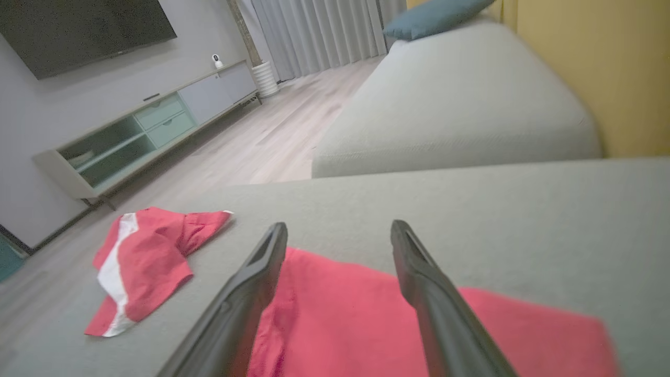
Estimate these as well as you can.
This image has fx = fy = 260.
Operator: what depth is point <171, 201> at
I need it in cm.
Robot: approx. 157 centimetres
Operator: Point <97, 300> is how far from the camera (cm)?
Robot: approx. 35 centimetres
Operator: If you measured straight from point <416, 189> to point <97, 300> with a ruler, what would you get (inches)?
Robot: approx. 18 inches
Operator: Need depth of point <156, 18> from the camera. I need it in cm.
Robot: approx. 224 centimetres
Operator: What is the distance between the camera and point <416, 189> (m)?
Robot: approx. 0.32 metres
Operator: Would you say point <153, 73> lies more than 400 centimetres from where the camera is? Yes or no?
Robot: no
